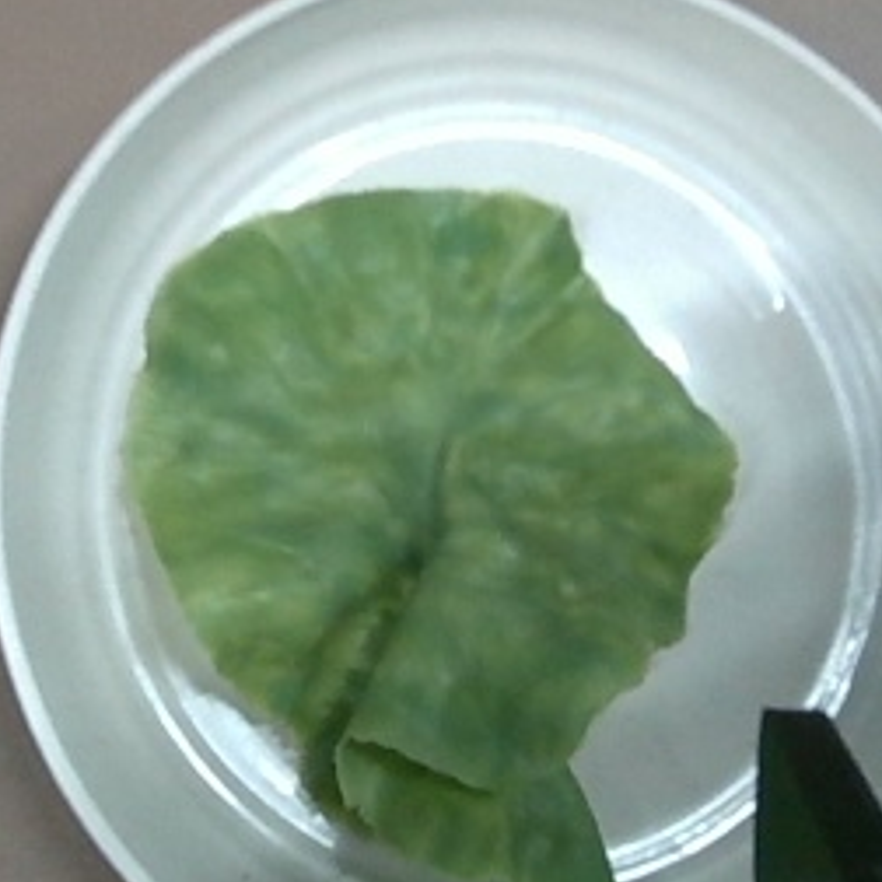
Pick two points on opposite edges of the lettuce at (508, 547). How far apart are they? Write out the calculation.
True size ≈ 9.6 cm
Edges: (271, 723), (697, 409)
Apparent size = sqrt((697 - 271)^2 + (723 - 409)^2) = 529 px
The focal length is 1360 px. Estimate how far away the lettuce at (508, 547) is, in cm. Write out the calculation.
Depth = focal length * true size / apparent size = 1360 * 9.6 / 529 = 24.7 cm
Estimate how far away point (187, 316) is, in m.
0.250
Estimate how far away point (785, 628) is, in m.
0.262
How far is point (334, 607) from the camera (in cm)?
23.6
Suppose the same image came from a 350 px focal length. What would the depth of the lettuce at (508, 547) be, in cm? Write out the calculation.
Depth = focal length * true size / apparent size = 350 * 9.6 / 529 = 6.4 cm
